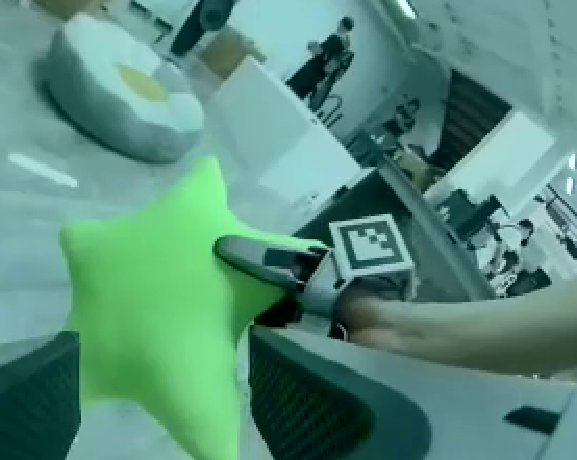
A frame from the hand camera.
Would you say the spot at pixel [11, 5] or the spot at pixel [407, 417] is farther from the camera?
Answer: the spot at pixel [11, 5]
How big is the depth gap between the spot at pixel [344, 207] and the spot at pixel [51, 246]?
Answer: ~0.875 m
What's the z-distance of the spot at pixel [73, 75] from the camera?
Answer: ~0.904 m
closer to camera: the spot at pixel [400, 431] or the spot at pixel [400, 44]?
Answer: the spot at pixel [400, 431]
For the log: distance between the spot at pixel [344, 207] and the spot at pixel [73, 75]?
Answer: ~1.225 m
